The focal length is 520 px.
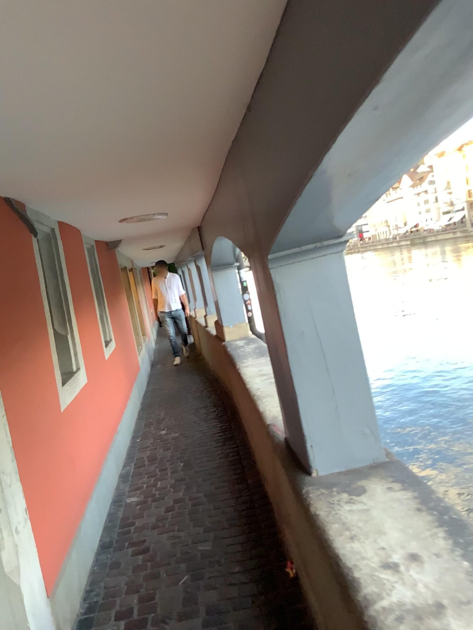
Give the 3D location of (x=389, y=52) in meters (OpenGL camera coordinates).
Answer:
(0.20, 0.33, -0.66)

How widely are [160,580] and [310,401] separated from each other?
1.34 meters

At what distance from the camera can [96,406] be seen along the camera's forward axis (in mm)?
3869

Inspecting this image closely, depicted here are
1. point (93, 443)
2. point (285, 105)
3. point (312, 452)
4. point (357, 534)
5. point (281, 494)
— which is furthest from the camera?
point (93, 443)

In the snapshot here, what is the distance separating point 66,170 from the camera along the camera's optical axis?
2.10m

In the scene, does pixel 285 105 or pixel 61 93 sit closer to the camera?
pixel 285 105

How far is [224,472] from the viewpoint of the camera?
388 centimetres

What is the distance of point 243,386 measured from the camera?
408 centimetres

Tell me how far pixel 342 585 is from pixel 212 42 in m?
1.43

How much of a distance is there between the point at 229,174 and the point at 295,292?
2.33 feet

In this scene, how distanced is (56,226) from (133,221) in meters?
0.81

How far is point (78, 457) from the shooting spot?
3.09 meters

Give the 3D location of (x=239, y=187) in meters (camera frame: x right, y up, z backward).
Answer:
(0.01, 0.49, -2.11)

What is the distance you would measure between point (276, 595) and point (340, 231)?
164cm

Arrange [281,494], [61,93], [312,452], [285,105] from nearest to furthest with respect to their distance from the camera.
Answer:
[285,105], [61,93], [312,452], [281,494]

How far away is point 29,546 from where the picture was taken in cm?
201

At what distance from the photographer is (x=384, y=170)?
120cm

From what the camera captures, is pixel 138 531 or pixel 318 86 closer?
pixel 318 86

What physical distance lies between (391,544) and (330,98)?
119 cm

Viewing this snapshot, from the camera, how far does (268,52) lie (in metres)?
1.23

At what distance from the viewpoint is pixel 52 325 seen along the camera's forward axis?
3125mm

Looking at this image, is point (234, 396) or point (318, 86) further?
point (234, 396)

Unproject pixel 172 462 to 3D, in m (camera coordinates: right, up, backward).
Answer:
(-0.51, -1.26, -4.26)
